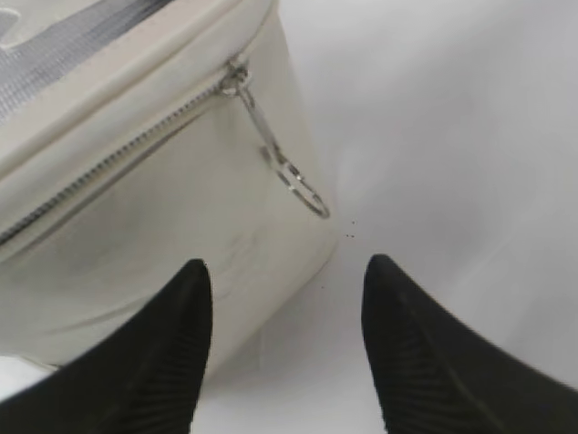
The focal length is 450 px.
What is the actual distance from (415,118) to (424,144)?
0.071ft

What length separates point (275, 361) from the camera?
232 millimetres

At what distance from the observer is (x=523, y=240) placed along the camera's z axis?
0.767 feet

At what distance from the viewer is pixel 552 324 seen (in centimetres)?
21.3

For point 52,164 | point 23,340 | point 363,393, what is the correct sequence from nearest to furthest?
point 52,164 → point 23,340 → point 363,393

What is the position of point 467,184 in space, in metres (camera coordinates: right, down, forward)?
(0.102, -0.019, 0.256)

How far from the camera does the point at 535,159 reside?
0.253 m

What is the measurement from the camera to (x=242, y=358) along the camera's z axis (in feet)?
0.775

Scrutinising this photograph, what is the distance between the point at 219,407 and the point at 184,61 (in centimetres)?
18.0

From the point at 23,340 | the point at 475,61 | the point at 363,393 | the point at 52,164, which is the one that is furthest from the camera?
the point at 475,61

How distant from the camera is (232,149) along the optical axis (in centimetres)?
15.2

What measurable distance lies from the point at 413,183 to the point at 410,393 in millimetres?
194

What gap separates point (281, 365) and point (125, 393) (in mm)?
172

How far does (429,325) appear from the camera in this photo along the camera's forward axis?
8.5 centimetres

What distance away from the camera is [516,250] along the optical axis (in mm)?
233

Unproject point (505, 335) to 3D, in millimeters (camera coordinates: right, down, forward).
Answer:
(103, 57, 216)

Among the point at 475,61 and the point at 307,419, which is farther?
the point at 475,61

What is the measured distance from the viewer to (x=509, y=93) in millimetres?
276

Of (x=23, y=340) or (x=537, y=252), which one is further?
(x=537, y=252)

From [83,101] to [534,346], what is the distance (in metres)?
0.213

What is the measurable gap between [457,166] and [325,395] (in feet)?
0.484

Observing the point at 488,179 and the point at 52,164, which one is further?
the point at 488,179

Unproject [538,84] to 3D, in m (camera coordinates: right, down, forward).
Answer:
(0.153, -0.082, 0.273)
